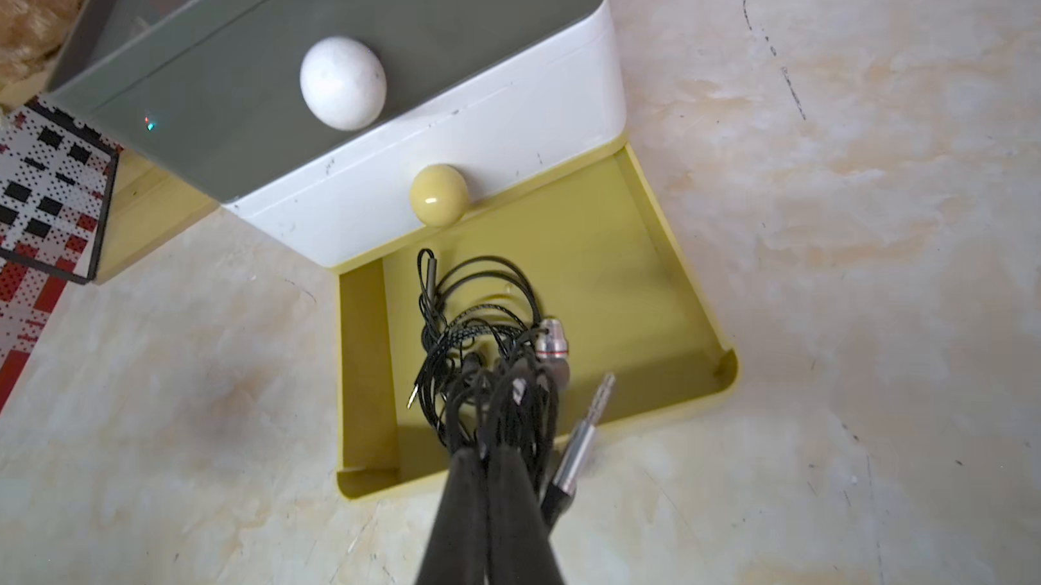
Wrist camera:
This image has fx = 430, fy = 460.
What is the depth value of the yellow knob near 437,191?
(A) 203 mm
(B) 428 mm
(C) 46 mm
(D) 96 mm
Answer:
(A) 203 mm
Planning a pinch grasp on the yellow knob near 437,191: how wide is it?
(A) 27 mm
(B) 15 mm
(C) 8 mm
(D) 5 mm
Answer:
(A) 27 mm
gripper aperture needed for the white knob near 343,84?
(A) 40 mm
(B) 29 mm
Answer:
(B) 29 mm
